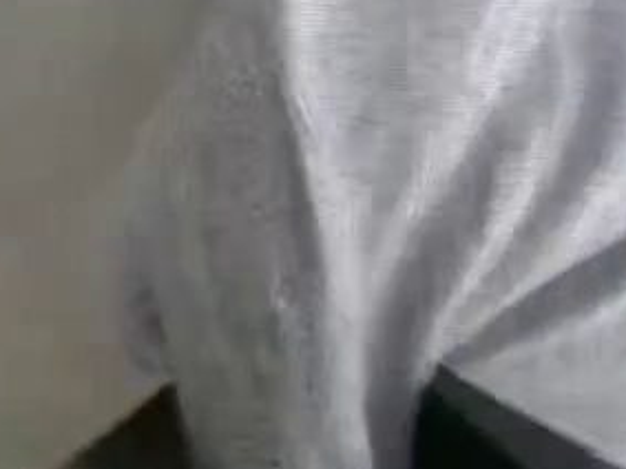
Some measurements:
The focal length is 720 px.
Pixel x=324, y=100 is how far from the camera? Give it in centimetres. 9.4 centimetres
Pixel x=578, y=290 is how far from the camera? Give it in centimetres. 11.3 centimetres
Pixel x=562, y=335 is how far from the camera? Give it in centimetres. 11.1 centimetres
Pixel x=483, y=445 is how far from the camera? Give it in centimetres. 7.8 centimetres
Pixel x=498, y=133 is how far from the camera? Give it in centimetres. 10.8 centimetres
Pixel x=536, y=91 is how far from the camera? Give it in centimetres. 11.2 centimetres
